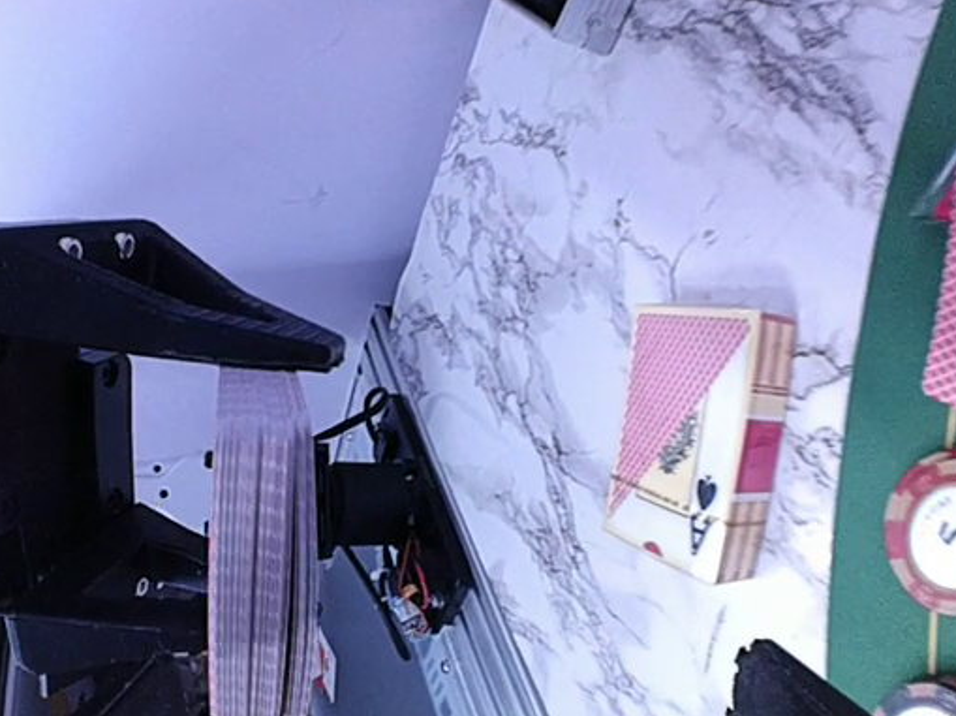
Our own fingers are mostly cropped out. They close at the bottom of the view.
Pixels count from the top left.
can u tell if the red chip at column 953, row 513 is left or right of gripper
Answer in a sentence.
Compared with the jaws, the red chip at column 953, row 513 is off to the right.
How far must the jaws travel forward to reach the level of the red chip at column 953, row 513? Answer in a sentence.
The forward offset of the red chip at column 953, row 513 from the gripper's fingertips along the gripper's axis is 3.6 centimetres.
